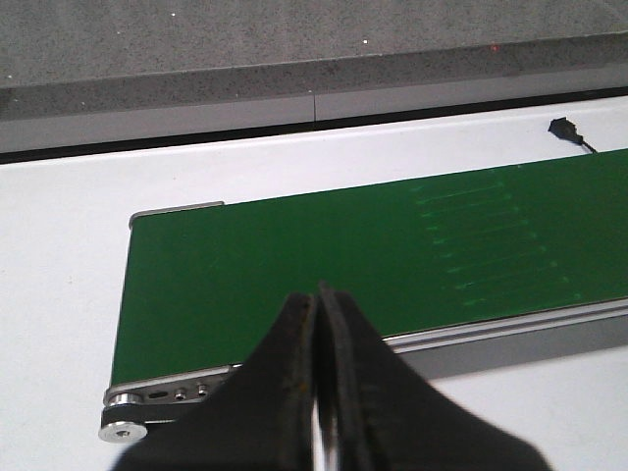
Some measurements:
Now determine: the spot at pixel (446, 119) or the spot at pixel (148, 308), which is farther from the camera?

the spot at pixel (446, 119)

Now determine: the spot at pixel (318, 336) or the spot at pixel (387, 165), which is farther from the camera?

the spot at pixel (387, 165)

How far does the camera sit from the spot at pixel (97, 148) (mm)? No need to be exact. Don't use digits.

five hundred eighty-six millimetres

